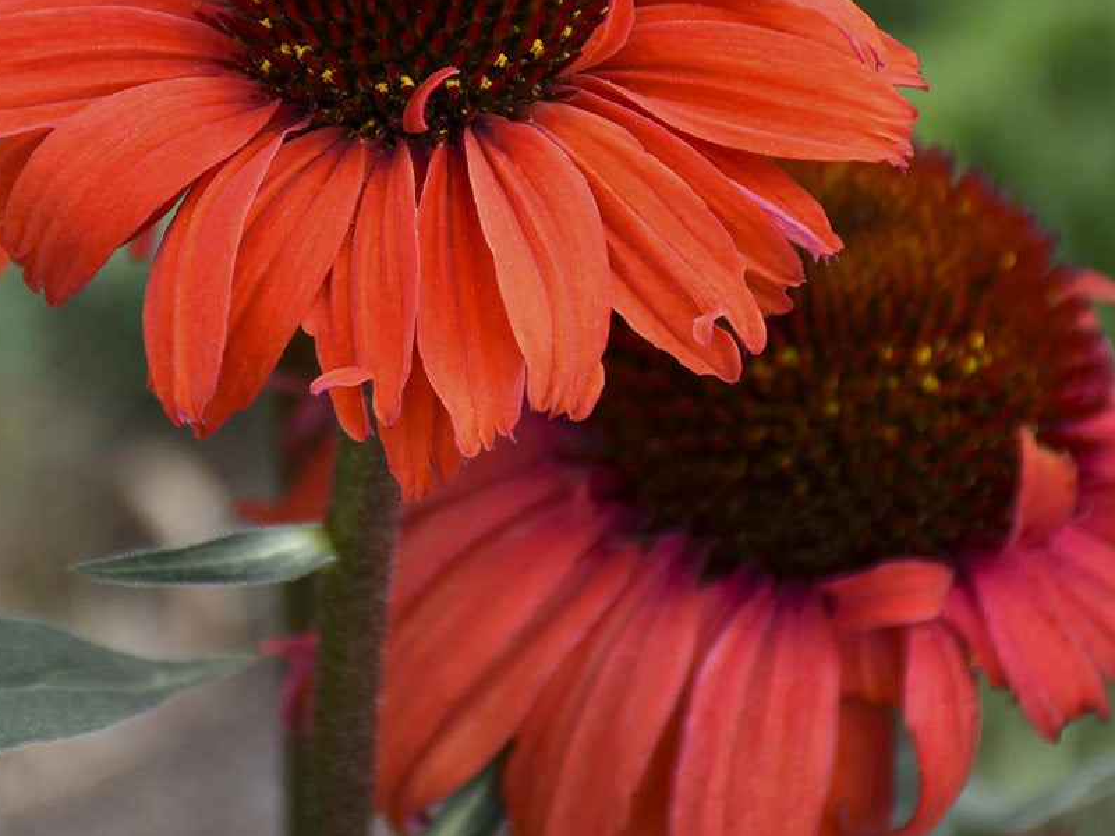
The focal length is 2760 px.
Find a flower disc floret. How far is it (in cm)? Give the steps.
Pixel: (870, 390)
Edges: (636, 524), (1075, 273)
Size in the image = sqrt((1075 - 636)^2 + (524 - 273)^2) = 506 px
True size: about 4.9 cm
Distance from the camera = focal length * true size / size in the image = 2760 * 4.9 / 506 = 26.7 cm
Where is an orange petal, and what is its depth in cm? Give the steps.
Pixel: (463, 311)
Edges: (438, 146), (485, 445)
Size in the image = sqrt((485 - 438)^2 + (445 - 146)^2) = 303 px
True size: about 2.3 cm
Distance from the camera = focal length * true size / size in the image = 2760 * 2.3 / 303 = 21.0 cm
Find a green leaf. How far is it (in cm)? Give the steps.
Pixel: (223, 558)
Edges: (78, 571), (332, 549)
Size in the image = sqrt((332 - 78)^2 + (571 - 549)^2) = 255 px
True size: about 2.0 cm
Distance from the camera = focal length * true size / size in the image = 2760 * 2.0 / 255 = 21.6 cm
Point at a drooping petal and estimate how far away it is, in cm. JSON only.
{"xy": [36, 70], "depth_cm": 22.0}
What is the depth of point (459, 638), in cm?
25.4
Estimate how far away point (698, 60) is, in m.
0.223
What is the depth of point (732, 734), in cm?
24.3
